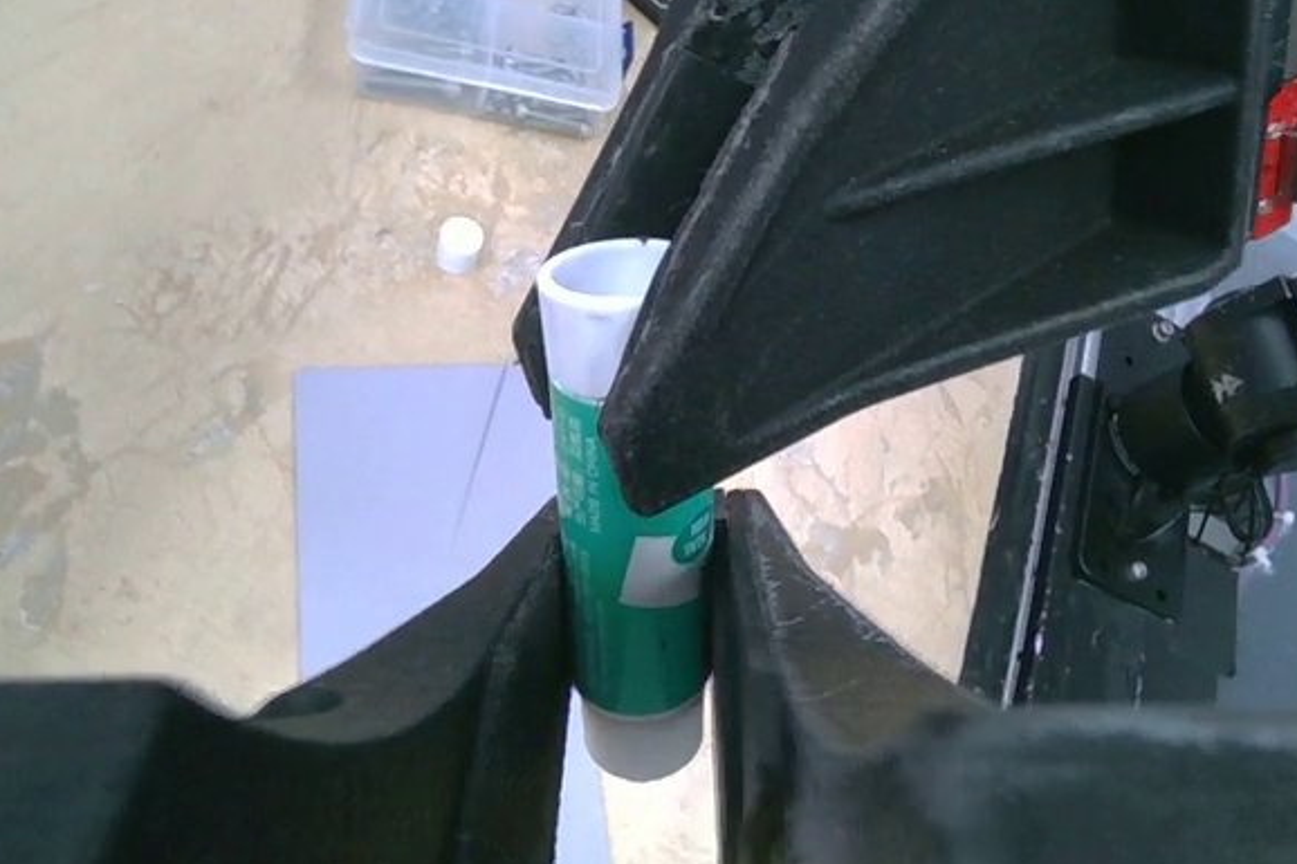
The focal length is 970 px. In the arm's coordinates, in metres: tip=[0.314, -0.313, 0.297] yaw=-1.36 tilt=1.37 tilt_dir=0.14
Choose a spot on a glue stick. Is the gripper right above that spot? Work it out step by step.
Glue stick: at (636, 553)
Going straight down, the gripper lands at: (661, 505)
Error right in the picture ≈ -0.011 m
Error up in the picture ≈ -0.017 m
Picture right, in the arm's axes = (cos(yaw), sin(yaw)) = (cos(-1.36), sin(-1.36)) = (0.209, -0.978)
Picture up, in the arm's axes = (-sin(yaw), cos(yaw)) = (0.978, 0.209)
Move = error right × picture right + error up × picture up = -0.011 × (0.209, -0.978) + (-0.017) × (0.978, 0.209) = (-0.019, 0.007) m
Goal = tip + move = (0.314, -0.313) + (-0.019, 0.007) = (0.295, -0.306) m
Length of the move = √((-0.019)² + 0.007²) = 0.02025 m
Lined up (within 0.02 m)? 0.02025 ≥ 0.02, so no
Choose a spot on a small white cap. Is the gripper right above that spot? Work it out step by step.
Small white cap: at (463, 236)
Going straight down, the gripper lands at: (661, 505)
Error right in the picture ≈ -0.024 m
Error up in the picture ≈ 0.217 m
Picture right, in the arm's axes = (cos(yaw), sin(yaw)) = (cos(-1.36), sin(-1.36)) = (0.209, -0.978)
Picture up, in the arm's axes = (-sin(yaw), cos(yaw)) = (0.978, 0.209)
Move = error right × picture right + error up × picture up = -0.024 × (0.209, -0.978) + 0.217 × (0.978, 0.209) = (0.207, 0.069) m
Goal = tip + move = (0.314, -0.313) + (0.207, 0.069) = (0.521, -0.244) m
Length of the move = √(0.207² + 0.069²) = 0.218 m
Lined up (within 0.02 m)? 0.218 ≥ 0.02, so no
